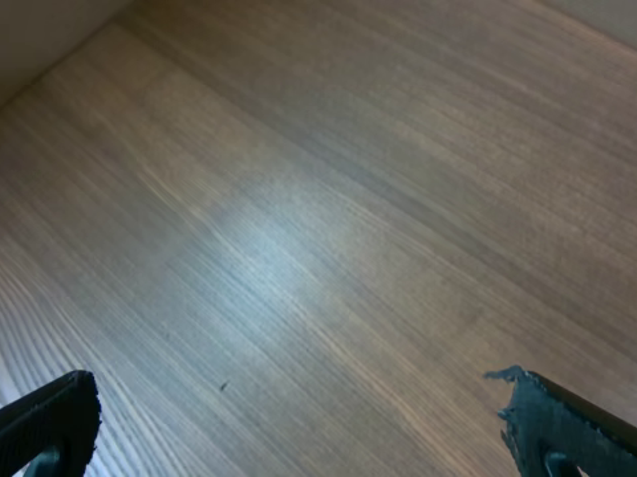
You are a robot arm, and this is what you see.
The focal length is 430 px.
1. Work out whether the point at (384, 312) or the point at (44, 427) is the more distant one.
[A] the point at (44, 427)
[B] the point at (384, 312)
B
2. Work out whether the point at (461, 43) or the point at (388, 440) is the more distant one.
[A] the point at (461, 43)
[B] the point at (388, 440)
A
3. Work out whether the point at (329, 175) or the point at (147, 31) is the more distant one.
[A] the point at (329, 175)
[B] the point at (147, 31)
B
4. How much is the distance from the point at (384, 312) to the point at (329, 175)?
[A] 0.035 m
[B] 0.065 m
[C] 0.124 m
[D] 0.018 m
C
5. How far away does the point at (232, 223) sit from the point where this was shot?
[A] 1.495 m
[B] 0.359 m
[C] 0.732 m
B
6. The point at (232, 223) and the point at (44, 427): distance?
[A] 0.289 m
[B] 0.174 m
A
